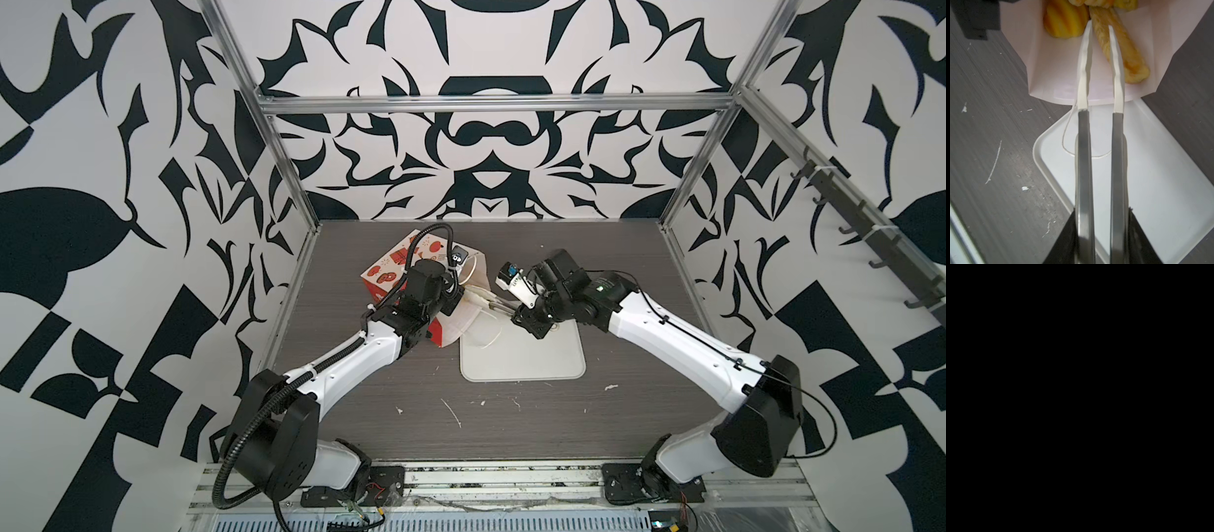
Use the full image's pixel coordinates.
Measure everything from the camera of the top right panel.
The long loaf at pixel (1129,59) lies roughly 20.8cm from the fingertips.
